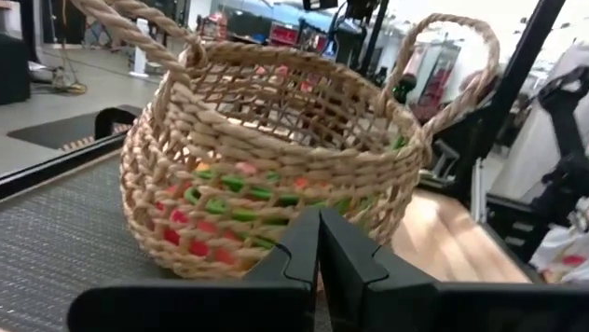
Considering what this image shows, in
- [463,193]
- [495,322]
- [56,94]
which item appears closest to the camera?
[495,322]

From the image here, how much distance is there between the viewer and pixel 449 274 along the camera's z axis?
17.45 inches

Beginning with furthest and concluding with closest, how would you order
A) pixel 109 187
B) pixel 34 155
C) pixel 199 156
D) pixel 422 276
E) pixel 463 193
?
pixel 34 155
pixel 463 193
pixel 109 187
pixel 199 156
pixel 422 276

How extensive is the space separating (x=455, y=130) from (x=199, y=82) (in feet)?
2.02

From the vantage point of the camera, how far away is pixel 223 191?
207 mm

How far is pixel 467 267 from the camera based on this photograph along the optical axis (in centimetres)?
47.3

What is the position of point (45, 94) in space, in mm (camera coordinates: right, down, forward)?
(-2705, -773, 3255)

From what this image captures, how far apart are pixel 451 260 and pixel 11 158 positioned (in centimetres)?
265.2

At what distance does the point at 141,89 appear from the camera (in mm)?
4365

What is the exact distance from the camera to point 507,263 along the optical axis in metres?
0.51

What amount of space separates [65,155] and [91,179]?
6.5 cm

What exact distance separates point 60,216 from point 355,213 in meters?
0.35

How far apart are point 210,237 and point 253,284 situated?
0.657 feet

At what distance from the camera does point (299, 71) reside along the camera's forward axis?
415 millimetres

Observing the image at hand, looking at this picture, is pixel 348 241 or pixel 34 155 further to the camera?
pixel 34 155

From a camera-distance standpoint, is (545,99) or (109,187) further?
(545,99)

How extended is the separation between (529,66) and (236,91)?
629mm

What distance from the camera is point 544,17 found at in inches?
23.76

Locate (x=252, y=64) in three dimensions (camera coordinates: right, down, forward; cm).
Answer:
(-5.5, -13.1, 39.2)

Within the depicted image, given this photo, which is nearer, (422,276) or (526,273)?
(422,276)

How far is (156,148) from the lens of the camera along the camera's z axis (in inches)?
9.19

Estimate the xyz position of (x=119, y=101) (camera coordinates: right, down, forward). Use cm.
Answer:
(-214.2, -79.4, 368.8)

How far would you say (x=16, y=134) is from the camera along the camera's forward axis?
2321 millimetres
